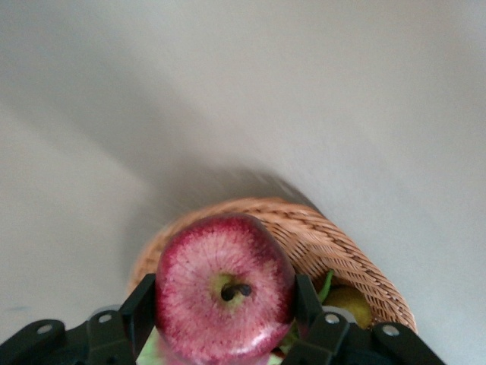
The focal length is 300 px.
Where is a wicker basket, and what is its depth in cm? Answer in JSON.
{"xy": [316, 246], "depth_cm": 32.3}
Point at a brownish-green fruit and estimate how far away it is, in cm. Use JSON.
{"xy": [348, 298], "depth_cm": 32.9}
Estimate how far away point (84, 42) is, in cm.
26.7
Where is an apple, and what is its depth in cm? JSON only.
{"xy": [225, 275], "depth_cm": 12.6}
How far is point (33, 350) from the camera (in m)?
0.094
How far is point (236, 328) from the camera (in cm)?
12.1
